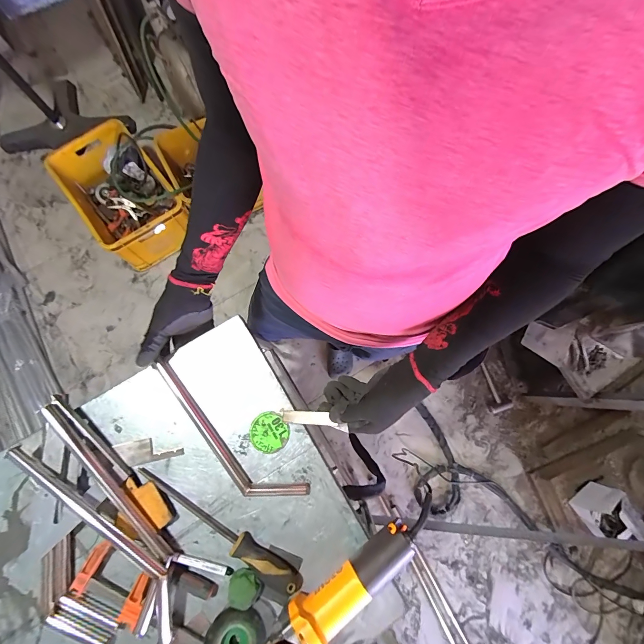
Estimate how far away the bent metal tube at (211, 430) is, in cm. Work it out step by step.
Opposite edges: (152, 365), (304, 494)
Actual size across the view ~ 33.9 cm
Size in pixels = sqrt((304 - 152)**2 + (494 - 365)**2) = 199 px
Focal length ~ 320 px
Distance = focal length * actual size / size in pixels = 320 * 33.9 / 199 = 54.5 cm
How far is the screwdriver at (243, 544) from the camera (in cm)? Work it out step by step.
Opposite edges: (144, 468), (295, 593)
Actual size across the view ~ 30.6 cm
Size in pixels = sqrt((295 - 144)**2 + (593 - 468)**2) = 196 px
Distance = focal length * actual size / size in pixels = 320 * 30.6 / 196 = 50.0 cm
